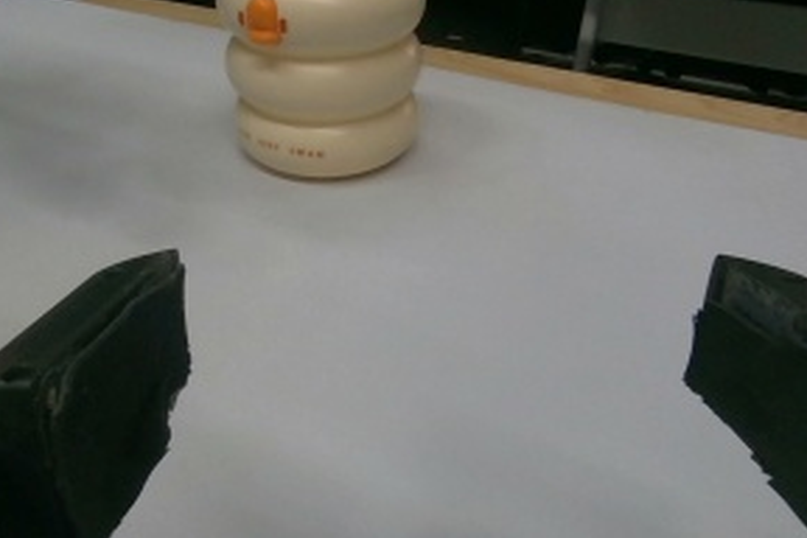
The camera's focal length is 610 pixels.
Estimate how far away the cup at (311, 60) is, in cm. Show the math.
True span ≈ 9.7 cm
Edge pixels: (225, 60), (421, 60)
Span in the image = 421 - 225 = 196 px
Depth = focal length × true span / span in the image = 610 × 9.7 / 196 = 30.2 cm
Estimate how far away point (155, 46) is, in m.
0.483
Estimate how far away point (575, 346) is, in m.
0.228
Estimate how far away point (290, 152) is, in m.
0.305
